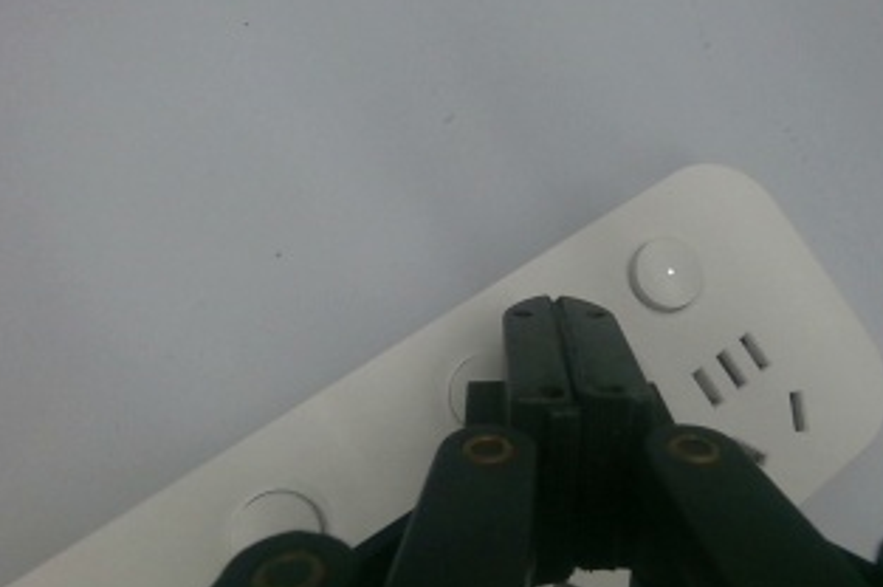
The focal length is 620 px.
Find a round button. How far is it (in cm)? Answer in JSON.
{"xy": [667, 266], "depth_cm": 12.6}
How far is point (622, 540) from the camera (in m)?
0.078
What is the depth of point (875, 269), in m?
0.174
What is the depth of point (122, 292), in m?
0.135
